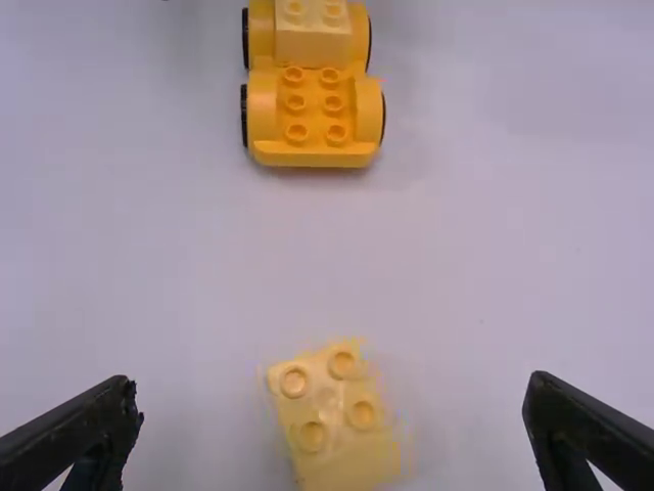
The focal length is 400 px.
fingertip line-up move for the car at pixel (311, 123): Left: 8 millimeters; up: 47 millimeters
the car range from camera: 168 millimeters
